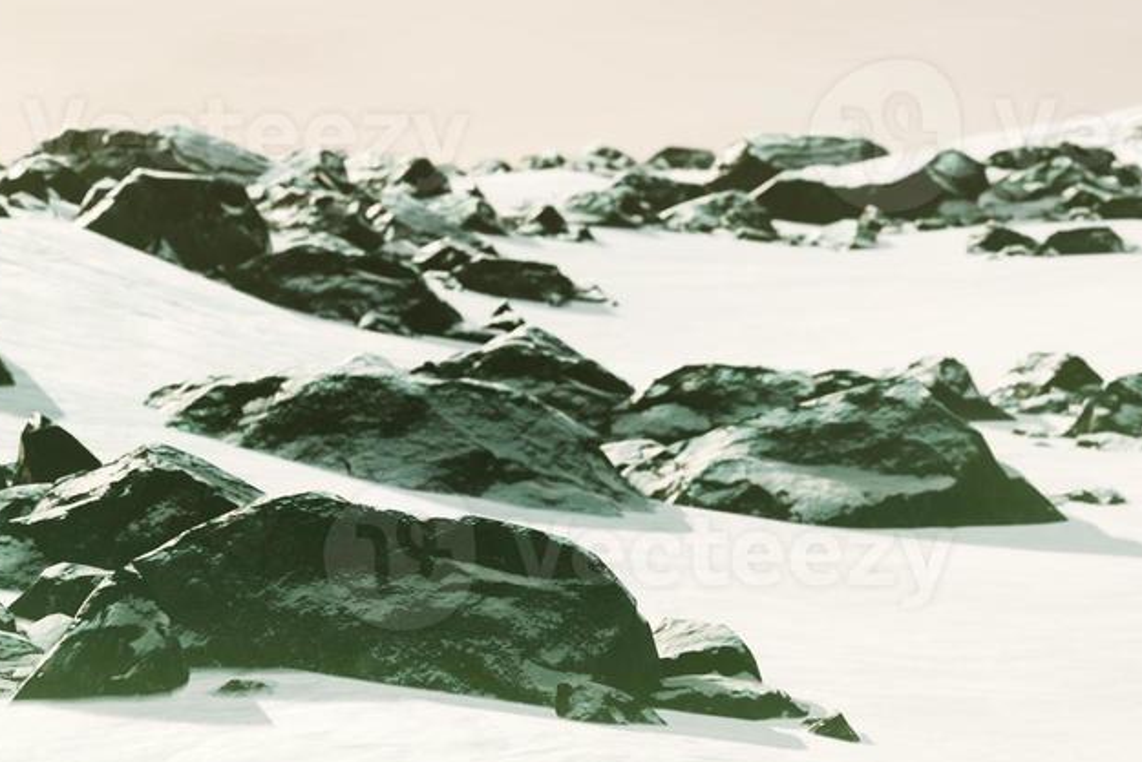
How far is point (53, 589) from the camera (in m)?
6.359
